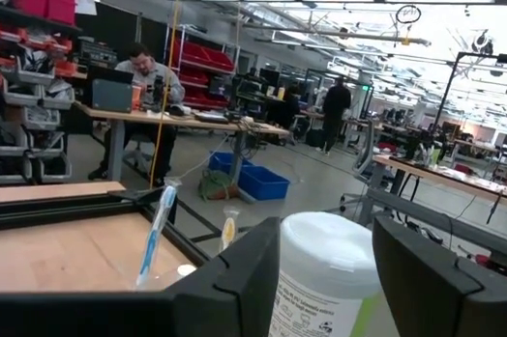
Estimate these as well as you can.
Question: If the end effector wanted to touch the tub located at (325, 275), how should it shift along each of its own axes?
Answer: 0.5 inches right, 4.1 inches down, 4.3 inches forward

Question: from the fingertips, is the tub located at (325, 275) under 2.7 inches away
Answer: no

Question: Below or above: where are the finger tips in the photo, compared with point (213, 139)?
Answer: below

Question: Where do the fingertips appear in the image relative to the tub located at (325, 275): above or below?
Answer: above

